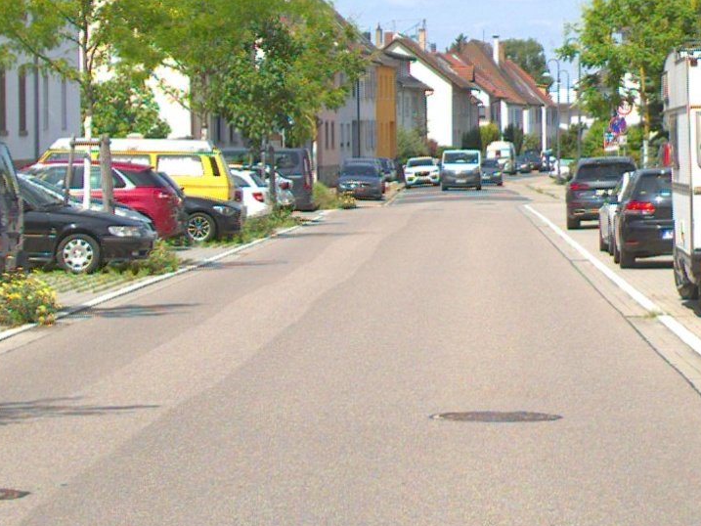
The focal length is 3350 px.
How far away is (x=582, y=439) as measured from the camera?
1981 centimetres

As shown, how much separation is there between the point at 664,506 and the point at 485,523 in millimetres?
1192

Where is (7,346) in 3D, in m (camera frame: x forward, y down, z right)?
(30.22, 0.75, -3.08)

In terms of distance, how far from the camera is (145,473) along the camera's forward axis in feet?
56.9

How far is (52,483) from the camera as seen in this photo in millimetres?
16765

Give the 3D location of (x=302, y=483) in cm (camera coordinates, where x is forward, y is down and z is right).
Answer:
(1672, 109, -24)

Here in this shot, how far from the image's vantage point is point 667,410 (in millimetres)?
22076

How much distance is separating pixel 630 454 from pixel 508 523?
13.0ft

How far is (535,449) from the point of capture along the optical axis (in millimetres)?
19079

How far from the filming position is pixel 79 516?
594 inches

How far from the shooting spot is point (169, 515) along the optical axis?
1506 centimetres

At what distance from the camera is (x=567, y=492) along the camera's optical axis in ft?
54.0

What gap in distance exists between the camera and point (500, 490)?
16469 millimetres

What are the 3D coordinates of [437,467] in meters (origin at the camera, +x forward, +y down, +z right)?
(17.83, 1.08, 0.47)

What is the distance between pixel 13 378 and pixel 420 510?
1106 cm

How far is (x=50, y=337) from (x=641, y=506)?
1719cm

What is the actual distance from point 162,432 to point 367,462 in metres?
2.44
